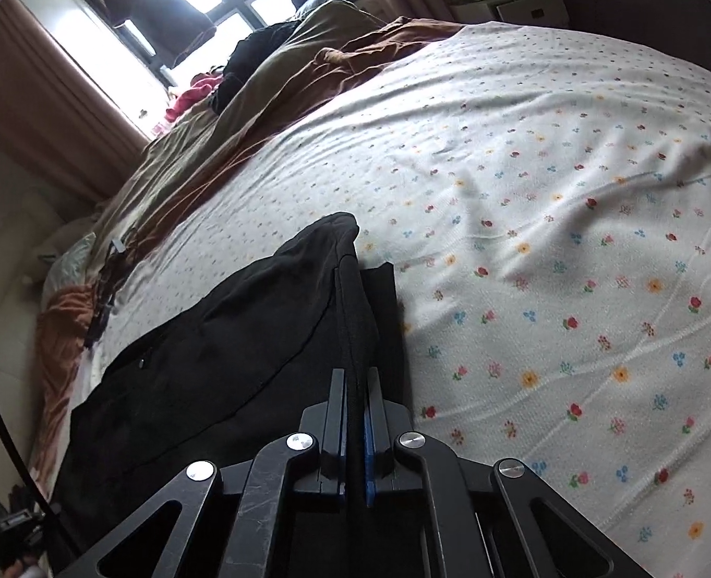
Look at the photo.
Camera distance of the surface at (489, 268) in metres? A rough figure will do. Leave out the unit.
0.17

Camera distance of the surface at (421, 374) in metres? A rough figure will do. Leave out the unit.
0.15

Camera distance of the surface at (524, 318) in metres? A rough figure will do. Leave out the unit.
0.14

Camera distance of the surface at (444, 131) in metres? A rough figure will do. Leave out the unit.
0.28

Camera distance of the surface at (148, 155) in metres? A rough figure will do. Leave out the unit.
1.10

